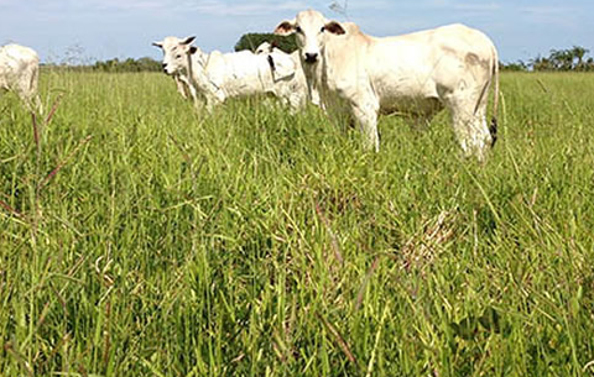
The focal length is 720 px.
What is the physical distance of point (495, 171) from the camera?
4.22 m

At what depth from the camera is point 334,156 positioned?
15.7 ft

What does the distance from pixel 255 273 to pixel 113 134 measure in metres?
2.39

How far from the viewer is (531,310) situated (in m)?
2.26

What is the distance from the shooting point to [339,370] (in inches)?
81.0

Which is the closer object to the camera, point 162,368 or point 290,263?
point 162,368

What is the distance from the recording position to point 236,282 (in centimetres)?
255

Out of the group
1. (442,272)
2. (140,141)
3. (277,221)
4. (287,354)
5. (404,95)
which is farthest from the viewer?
(404,95)

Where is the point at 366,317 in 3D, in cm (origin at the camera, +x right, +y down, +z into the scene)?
(21, 39, 219)

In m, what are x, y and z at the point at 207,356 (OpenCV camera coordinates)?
(-0.27, 0.50, 2.17)

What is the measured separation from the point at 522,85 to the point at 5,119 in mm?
14708

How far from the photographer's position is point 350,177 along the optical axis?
13.5ft

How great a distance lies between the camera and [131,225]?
2963 mm

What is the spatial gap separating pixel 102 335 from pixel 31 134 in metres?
2.64

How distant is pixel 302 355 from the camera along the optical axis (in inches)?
77.7

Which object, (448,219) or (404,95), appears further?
(404,95)

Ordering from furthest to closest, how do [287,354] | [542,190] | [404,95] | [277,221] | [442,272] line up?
[404,95] > [542,190] > [277,221] > [442,272] > [287,354]

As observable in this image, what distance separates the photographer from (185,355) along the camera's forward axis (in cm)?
207

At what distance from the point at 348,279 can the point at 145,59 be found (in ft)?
42.9

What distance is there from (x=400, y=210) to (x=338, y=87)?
12.5 feet

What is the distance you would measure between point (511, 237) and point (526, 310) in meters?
0.91

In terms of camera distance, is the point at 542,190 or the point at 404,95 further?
the point at 404,95

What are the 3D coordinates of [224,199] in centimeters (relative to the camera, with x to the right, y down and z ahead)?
(-33, 5, 327)
